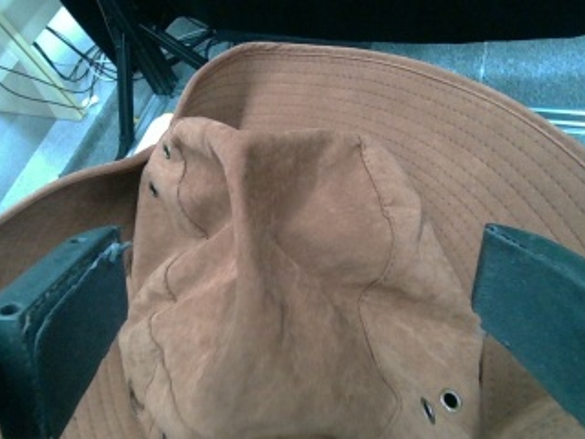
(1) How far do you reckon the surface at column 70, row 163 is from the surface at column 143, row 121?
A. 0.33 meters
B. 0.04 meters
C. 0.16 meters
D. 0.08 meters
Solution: A
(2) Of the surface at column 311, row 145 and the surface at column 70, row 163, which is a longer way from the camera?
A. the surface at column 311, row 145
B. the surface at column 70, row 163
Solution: B
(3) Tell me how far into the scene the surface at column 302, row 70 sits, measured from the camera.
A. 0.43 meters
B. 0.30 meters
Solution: B
